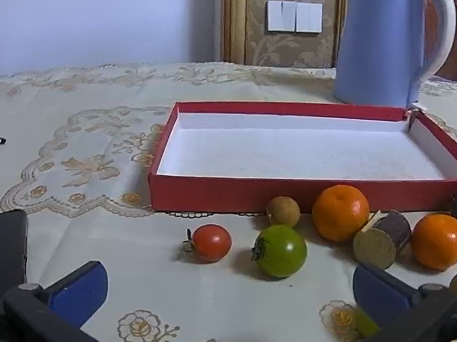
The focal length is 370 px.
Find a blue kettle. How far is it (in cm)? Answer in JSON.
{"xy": [381, 68], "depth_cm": 52.2}
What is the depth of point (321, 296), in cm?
22.3
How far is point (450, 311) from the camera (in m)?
0.078
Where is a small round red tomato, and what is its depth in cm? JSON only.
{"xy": [209, 242], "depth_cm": 24.6}
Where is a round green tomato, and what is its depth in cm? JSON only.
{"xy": [279, 251], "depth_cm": 22.9}
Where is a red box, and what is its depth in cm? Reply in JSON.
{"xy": [222, 156], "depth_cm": 39.3}
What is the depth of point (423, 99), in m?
0.639
